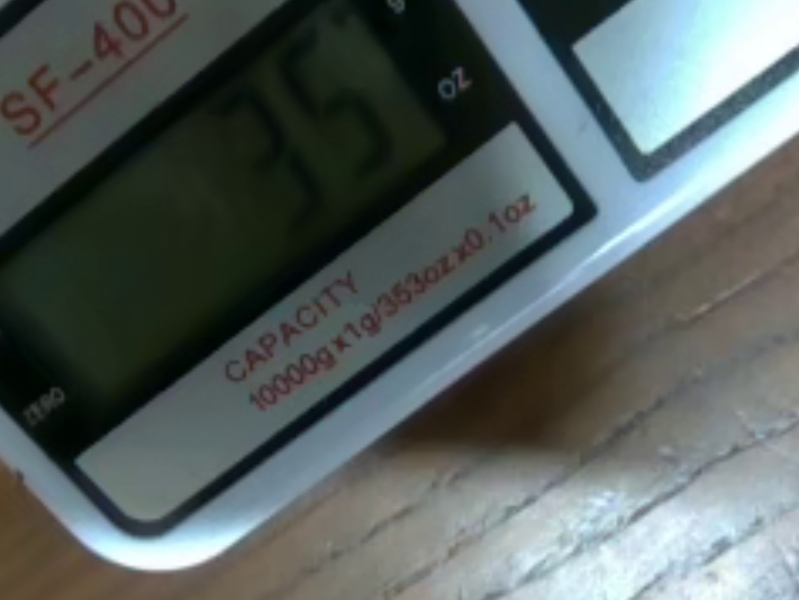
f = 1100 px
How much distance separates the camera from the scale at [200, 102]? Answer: 0.117 m
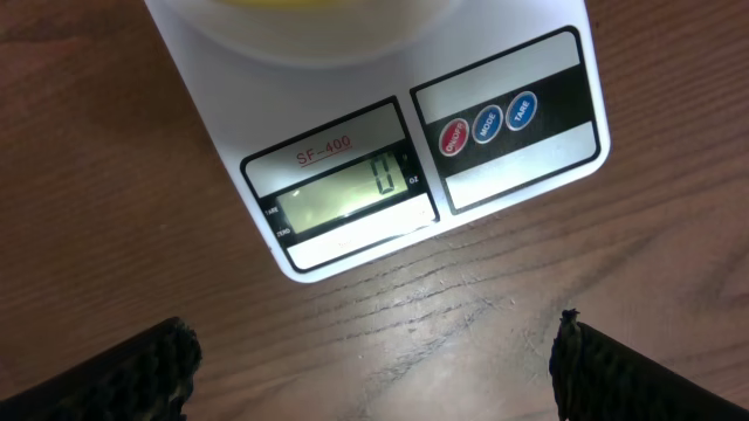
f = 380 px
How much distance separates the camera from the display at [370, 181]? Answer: 0.157 m
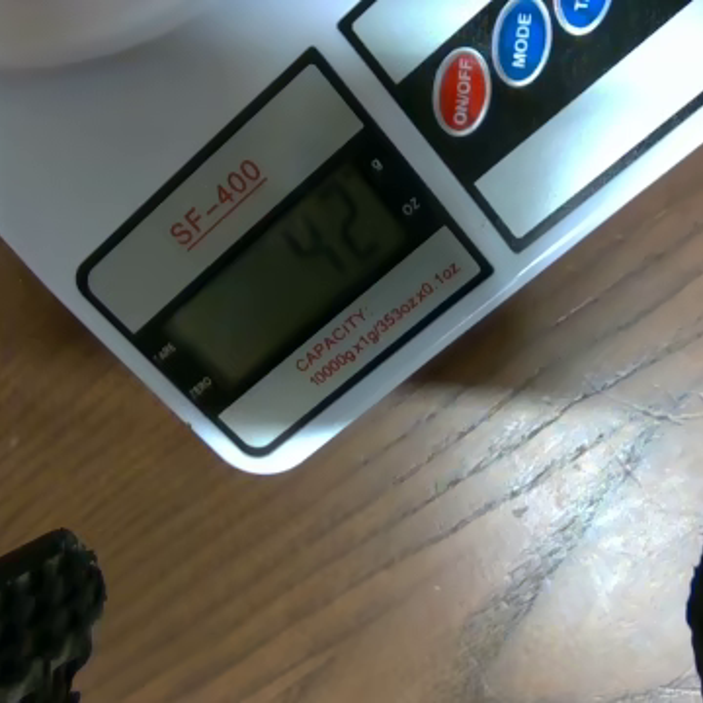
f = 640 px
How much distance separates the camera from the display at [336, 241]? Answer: 0.128 m
